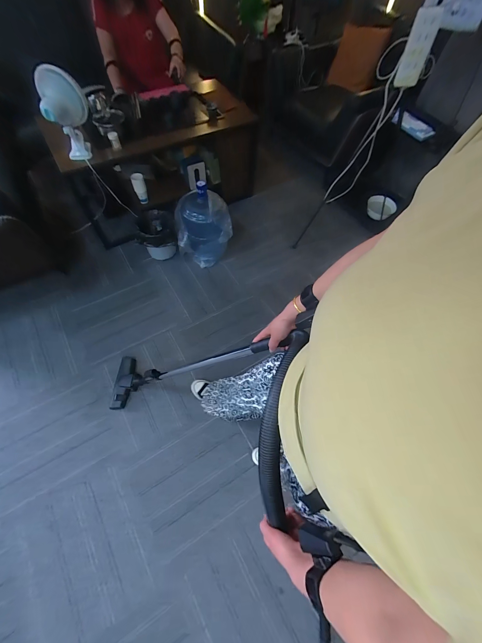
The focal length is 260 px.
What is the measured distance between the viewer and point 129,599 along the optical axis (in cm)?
100.8

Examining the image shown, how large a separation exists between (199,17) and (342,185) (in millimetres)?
1531

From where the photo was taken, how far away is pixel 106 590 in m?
1.013

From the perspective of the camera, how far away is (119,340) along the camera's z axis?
4.798 feet

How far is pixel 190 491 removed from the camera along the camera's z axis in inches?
46.84

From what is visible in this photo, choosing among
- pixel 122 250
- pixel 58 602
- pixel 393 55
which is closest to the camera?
pixel 58 602

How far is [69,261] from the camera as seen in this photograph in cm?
161.1

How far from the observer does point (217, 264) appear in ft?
5.712

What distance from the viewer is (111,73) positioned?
1524 mm

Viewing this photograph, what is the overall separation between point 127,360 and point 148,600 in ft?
3.233

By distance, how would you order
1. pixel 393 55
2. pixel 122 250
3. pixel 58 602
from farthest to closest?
pixel 122 250 → pixel 393 55 → pixel 58 602

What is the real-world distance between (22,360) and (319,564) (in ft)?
5.402

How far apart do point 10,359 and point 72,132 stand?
3.851 feet

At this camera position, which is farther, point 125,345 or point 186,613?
point 125,345

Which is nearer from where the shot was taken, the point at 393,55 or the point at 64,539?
the point at 64,539

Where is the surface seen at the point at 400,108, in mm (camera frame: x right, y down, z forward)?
(822, -1096, 1339)

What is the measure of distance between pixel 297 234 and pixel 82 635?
2213 mm

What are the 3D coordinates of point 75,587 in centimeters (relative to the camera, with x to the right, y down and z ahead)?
(-64.8, 104.0, 101.7)

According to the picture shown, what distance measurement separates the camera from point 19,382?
1339 millimetres

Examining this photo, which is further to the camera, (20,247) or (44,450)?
(20,247)

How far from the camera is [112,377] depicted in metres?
1.372

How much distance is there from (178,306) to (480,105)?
208.9 cm

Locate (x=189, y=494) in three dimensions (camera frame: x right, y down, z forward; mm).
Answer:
(-235, 787, 1184)
